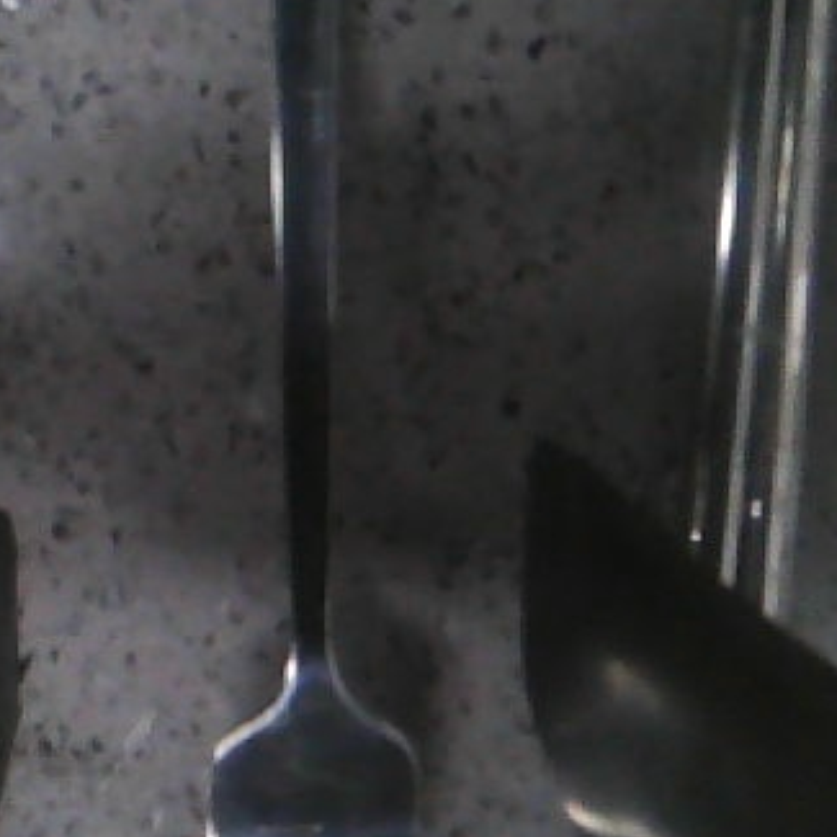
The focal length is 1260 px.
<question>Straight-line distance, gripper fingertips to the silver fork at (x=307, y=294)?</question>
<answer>3.9 centimetres</answer>
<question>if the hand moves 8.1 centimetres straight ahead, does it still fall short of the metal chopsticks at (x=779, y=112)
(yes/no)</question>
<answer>No</answer>
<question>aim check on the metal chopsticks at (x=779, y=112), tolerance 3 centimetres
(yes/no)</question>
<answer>No</answer>
